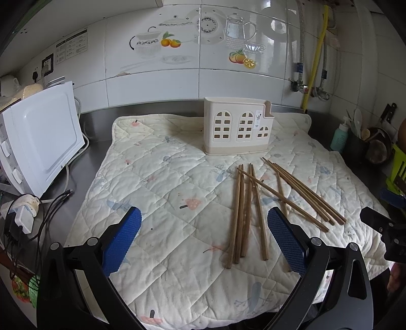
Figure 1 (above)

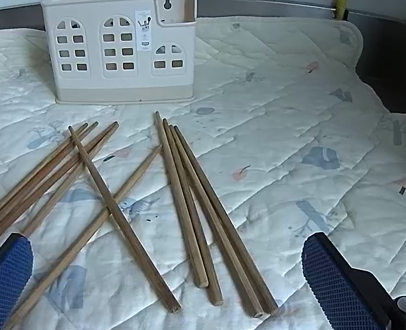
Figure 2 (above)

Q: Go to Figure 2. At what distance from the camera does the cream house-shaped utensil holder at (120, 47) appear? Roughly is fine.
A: 383 millimeters
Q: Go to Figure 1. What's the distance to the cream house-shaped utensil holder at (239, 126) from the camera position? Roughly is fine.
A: 380 millimeters
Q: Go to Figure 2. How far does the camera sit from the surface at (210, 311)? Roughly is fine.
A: 211 millimeters
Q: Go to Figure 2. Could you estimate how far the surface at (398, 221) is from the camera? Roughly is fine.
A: 276 millimeters
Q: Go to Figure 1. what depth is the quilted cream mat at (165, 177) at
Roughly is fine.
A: 329 millimeters
